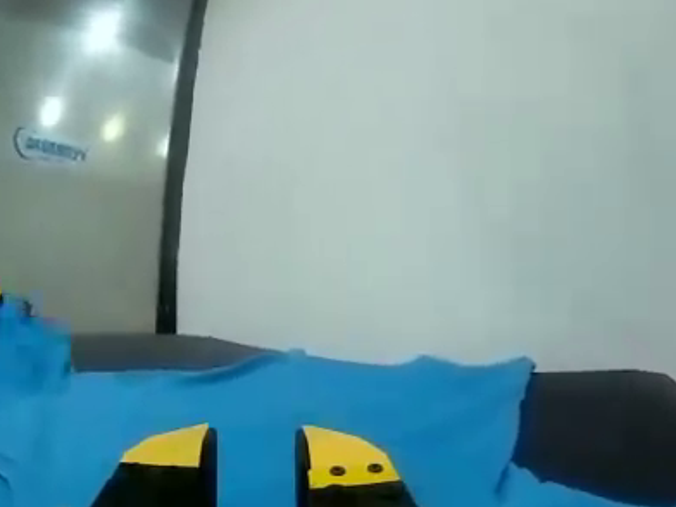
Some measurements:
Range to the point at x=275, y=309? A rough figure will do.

85 centimeters.

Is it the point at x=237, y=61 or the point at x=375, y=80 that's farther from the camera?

The point at x=237, y=61.

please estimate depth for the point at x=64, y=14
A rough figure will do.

76 centimeters.

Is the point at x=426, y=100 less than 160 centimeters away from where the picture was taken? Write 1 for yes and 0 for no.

1

